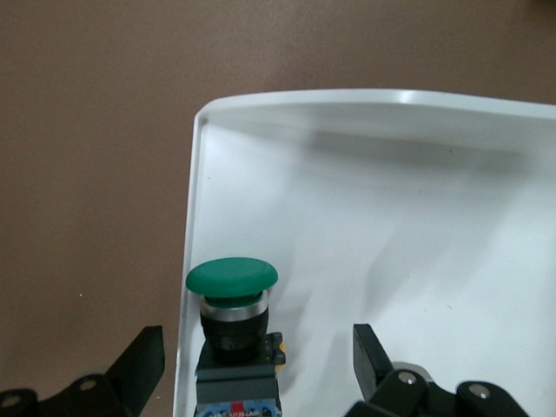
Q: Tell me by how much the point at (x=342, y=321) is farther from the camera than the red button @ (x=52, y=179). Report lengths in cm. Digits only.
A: not in this picture
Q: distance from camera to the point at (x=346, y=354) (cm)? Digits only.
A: 18
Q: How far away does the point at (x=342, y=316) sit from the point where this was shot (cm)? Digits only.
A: 18
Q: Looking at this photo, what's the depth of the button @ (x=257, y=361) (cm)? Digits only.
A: 13
